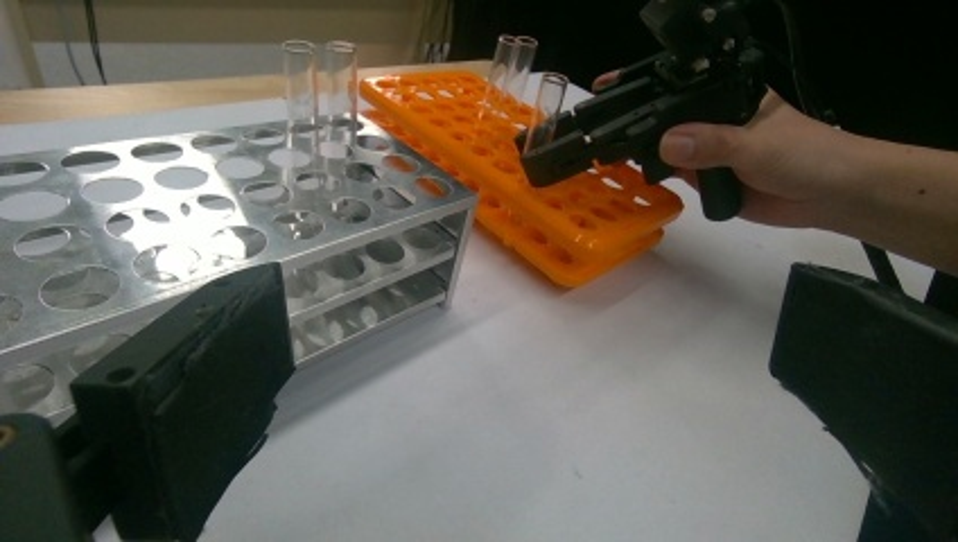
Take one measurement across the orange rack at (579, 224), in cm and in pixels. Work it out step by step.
Real size ≈ 24.6 cm
Opposite edges: (369, 79), (639, 254)
Size in pixels = sqrt((639 - 369)^2 + (254 - 79)^2) = 322 px
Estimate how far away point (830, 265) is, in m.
0.429
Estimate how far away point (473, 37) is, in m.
1.542
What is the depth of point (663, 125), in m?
0.265
